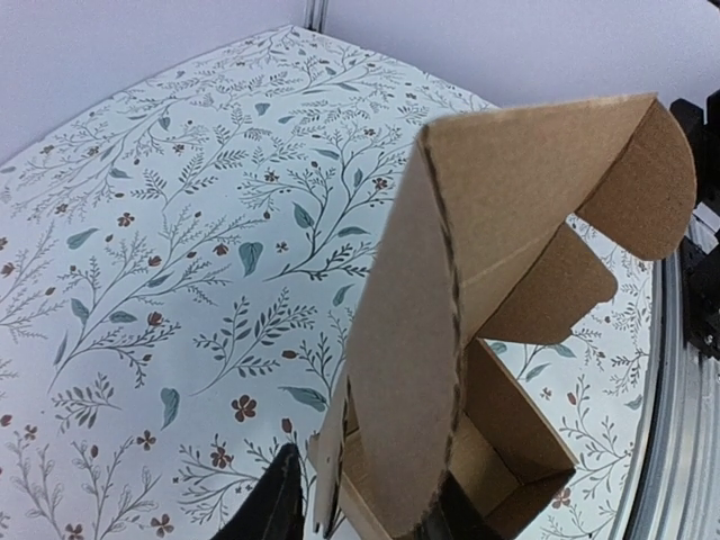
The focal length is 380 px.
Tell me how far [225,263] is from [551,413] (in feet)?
0.908

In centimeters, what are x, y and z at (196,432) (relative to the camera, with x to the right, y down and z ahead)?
(-10.0, 10.5, 20.9)

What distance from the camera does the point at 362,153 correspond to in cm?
39.7

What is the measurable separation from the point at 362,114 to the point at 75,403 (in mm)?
422

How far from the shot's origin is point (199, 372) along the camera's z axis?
0.764 feet

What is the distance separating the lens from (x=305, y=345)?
0.258 meters

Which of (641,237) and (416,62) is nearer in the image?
(641,237)

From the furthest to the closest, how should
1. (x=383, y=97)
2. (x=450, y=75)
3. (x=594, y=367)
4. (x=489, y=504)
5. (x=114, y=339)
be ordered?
(x=450, y=75) > (x=383, y=97) > (x=594, y=367) > (x=114, y=339) > (x=489, y=504)

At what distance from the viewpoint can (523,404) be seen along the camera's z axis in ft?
0.626

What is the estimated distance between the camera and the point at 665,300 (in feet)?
1.128

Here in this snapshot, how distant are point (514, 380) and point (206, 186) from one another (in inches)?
11.90

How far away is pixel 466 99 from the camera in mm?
525

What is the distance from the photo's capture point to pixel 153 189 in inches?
12.77

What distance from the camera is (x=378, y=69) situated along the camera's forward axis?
0.543m

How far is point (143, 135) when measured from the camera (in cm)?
37.2

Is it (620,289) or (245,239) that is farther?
(620,289)

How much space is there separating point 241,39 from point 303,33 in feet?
0.378

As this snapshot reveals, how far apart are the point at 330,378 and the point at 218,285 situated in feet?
0.357

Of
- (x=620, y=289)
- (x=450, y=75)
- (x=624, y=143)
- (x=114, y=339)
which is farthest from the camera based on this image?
(x=450, y=75)

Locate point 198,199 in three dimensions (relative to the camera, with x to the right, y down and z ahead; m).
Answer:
(-0.143, -0.059, 0.324)

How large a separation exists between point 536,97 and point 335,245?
45.5 cm

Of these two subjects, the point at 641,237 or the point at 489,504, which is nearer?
the point at 641,237

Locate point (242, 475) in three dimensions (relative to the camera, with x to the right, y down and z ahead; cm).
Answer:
(-6.8, 12.6, 19.9)
